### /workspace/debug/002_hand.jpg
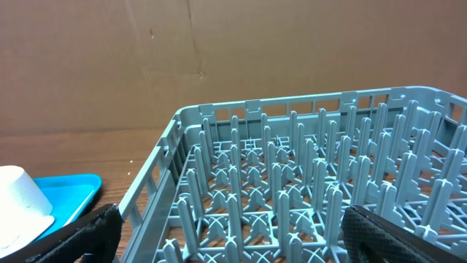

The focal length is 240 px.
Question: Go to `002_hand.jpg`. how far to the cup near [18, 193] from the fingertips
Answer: 0.383 m

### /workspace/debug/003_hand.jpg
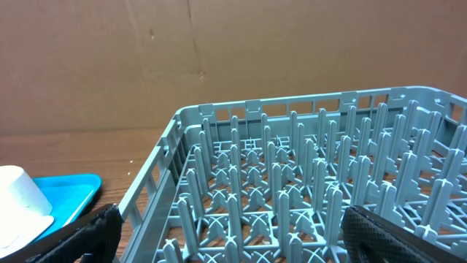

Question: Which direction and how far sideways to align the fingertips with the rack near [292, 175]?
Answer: Right 0.093 m

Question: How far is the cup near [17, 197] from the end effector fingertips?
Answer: 0.383 m

